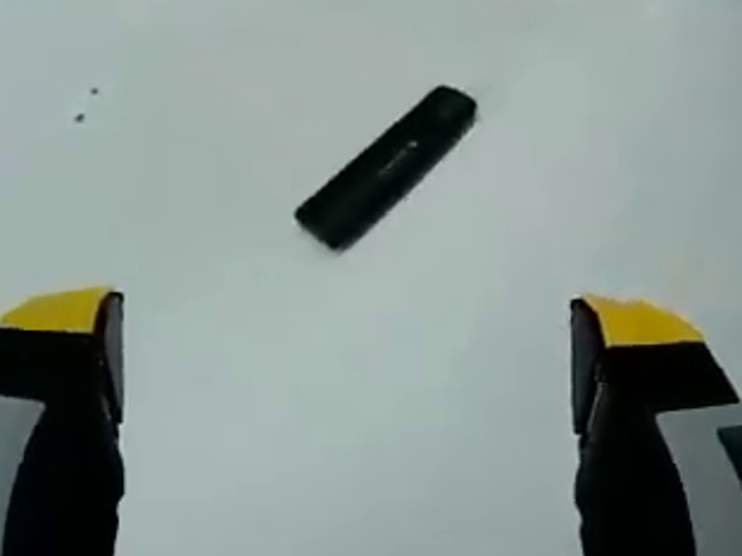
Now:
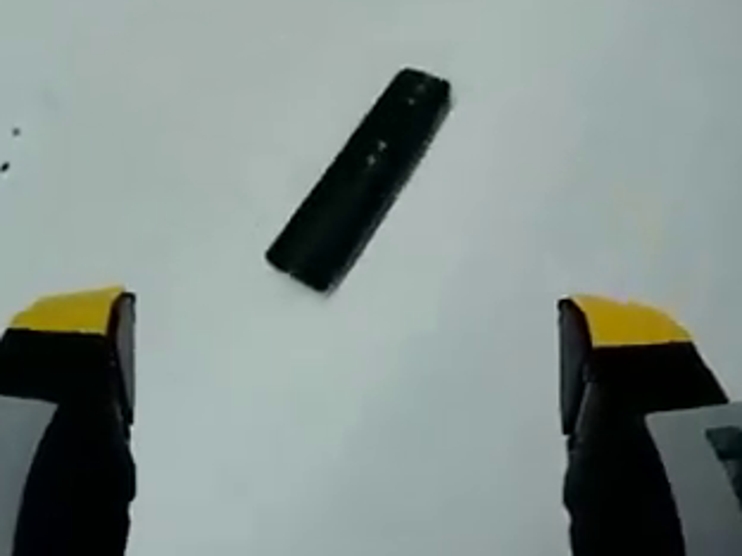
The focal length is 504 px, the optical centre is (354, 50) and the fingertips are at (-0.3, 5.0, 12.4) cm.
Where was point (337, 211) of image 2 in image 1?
[362, 189]
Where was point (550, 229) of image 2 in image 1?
[552, 234]
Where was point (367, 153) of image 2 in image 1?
[397, 148]
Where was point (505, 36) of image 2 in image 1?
[536, 74]
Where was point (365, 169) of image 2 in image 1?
[392, 160]
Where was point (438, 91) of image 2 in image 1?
[466, 107]
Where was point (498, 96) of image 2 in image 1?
[523, 121]
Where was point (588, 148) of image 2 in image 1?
[592, 173]
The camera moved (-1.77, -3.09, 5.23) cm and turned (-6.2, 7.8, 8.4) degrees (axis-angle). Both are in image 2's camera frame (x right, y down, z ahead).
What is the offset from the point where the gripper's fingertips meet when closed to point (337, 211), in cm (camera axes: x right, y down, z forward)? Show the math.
Same point in image 1: (362, 189)
Lens distortion: small
With the camera's turn undone = (362, 189) rotated by (6.2, -7.8, -8.4) degrees = (310, 135)
Shift in y = 135 − 211 = -76 px
Pixels from centre = 135 − 50 = 85 px
Depth = (focal length × move down − pixels from centre × move ahead) ÷ shift = (504 × (-3.09) − 85 × 5.23) ÷ (-76) = (-1557.36 − 444.55) ÷ (-76) = -2001.91 ÷ (-76) = 26.3 cm
Right of the camera ≈ -0.9 cm
Down from the camera ≈ 8.8 cm
Offset = (right, down, depth) − fingertips = (-0.9, 8.8, 26.3) − (-0.3, 5.0, 12.4) = (-0.6, 3.8, 13.9) cm
Would closing now pinch that exact spot? no
